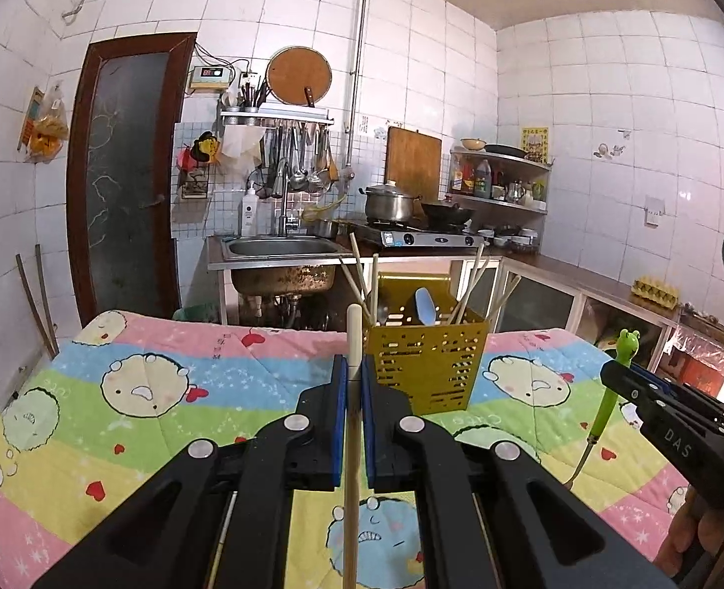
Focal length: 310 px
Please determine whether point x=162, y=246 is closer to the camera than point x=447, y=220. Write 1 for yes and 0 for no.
1
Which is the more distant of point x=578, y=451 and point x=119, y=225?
point x=119, y=225
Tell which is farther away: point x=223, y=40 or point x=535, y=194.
point x=535, y=194
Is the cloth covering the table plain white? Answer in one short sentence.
No, it has colourful stripes with cartoon faces and hearts.
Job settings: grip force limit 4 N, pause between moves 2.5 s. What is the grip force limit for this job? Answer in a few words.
4 N
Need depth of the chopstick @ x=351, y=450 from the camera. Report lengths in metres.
0.11 metres
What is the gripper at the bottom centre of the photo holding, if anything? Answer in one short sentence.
It is holding a light wooden stick upright between its jaws.
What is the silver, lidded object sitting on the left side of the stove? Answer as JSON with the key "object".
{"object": "cooking pot"}
